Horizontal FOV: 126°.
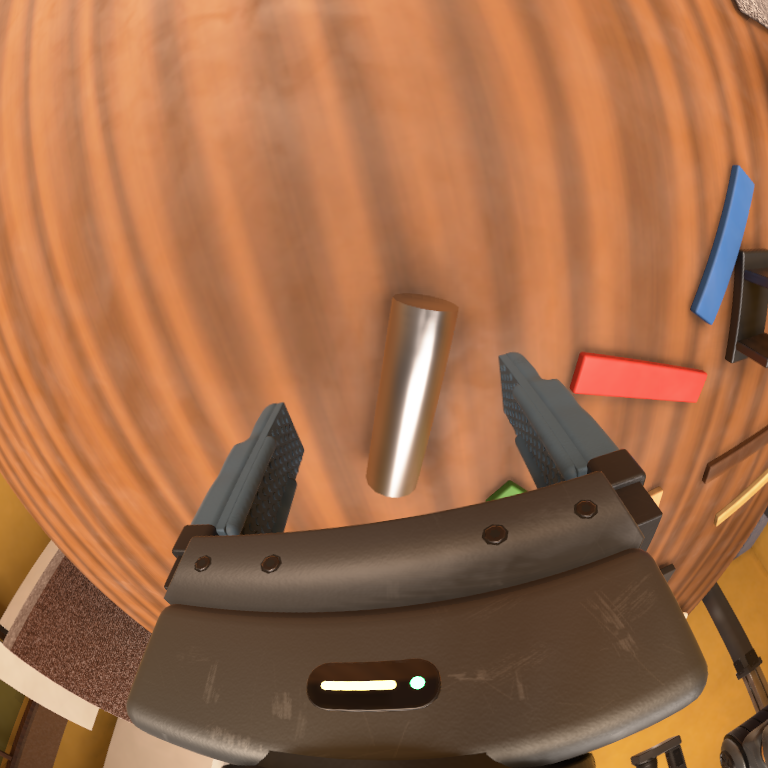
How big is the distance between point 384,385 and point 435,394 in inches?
1.00

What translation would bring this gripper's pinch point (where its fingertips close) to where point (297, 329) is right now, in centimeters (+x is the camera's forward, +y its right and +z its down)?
(3.0, -5.2, -3.9)

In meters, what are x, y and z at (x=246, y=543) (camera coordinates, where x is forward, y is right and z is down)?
(0.067, -0.030, 0.035)

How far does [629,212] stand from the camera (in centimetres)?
14.8

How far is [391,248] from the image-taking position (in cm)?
16.4

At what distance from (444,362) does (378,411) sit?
1.70 inches

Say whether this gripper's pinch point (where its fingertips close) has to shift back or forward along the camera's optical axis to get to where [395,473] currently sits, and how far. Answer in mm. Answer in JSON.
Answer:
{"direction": "forward", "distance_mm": 34}

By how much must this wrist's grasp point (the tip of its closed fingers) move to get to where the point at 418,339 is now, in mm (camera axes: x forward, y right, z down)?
(0, 10, -29)

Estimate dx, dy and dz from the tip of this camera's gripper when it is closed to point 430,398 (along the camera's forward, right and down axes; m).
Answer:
(0.016, 0.018, -0.003)

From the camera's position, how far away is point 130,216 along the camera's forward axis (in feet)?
0.490

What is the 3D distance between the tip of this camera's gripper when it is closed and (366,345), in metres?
0.048

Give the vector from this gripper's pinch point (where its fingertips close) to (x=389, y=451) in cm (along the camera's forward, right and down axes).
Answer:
(2.9, -0.2, 2.6)

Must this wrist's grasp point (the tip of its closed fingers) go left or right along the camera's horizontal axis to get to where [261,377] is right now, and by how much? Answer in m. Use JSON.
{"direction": "left", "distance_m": 0.077}

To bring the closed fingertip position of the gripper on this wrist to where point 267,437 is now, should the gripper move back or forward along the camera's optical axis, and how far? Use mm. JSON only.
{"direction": "back", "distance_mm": 26}

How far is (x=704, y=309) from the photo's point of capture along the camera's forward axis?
0.163 metres

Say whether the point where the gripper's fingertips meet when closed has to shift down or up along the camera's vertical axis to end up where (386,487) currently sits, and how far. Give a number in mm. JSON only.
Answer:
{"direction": "down", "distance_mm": 49}

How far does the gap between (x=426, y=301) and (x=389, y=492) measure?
0.353 feet

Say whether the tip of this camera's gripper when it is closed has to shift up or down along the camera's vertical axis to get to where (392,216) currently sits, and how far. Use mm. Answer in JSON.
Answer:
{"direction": "up", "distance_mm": 91}

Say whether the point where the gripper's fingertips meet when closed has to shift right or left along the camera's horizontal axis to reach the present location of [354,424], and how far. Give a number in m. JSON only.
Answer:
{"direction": "left", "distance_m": 0.023}

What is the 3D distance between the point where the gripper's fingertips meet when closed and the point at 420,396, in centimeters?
1.8
